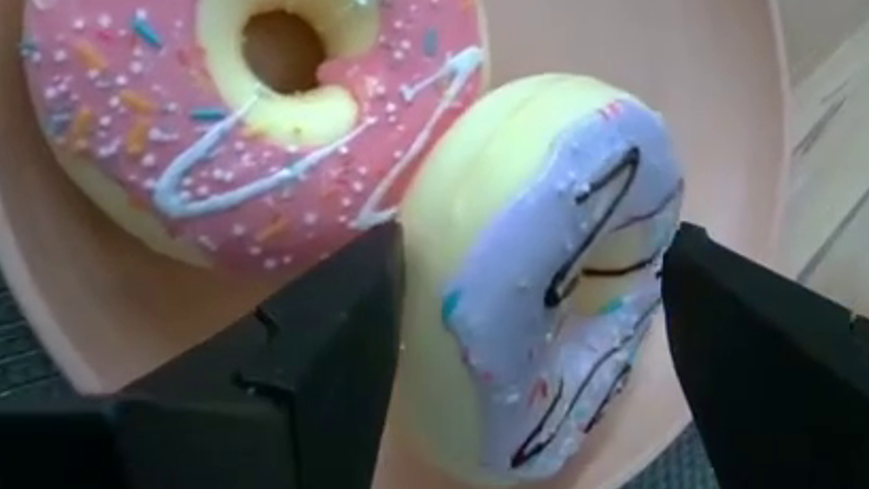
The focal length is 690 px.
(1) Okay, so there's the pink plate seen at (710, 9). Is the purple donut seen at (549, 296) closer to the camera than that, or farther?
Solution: closer
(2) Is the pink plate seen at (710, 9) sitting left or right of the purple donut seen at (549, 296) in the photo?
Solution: right
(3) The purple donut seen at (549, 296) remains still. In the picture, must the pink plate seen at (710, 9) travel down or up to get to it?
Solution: down
